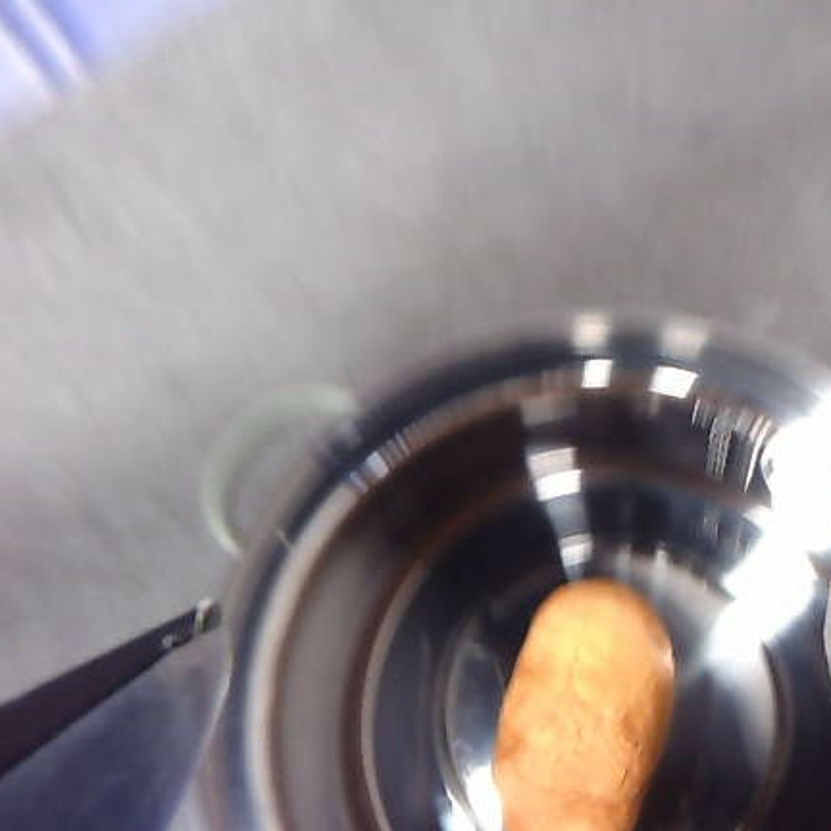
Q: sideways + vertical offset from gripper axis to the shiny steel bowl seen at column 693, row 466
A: The in-plane displacement from the gripper axis to the shiny steel bowl seen at column 693, row 466 amounts to 6.0 cm to the right and 4.8 cm down.
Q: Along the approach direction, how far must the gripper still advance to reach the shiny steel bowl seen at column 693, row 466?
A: The shiny steel bowl seen at column 693, row 466 is 18.6 cm ahead.
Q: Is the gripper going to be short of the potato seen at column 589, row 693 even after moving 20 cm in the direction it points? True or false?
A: False.
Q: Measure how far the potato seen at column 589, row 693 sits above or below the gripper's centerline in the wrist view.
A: Estimate: 9.7 cm down.
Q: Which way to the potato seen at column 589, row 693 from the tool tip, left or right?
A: Hmm, right.
